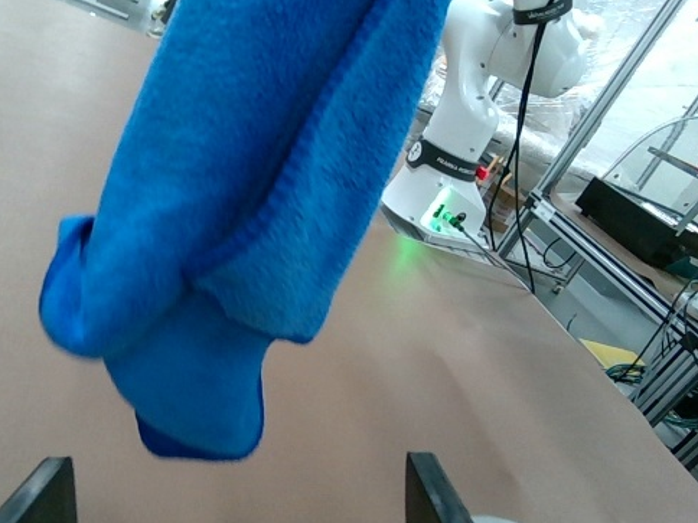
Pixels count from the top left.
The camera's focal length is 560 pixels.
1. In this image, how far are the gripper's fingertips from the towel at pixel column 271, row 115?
Around 4.0 in
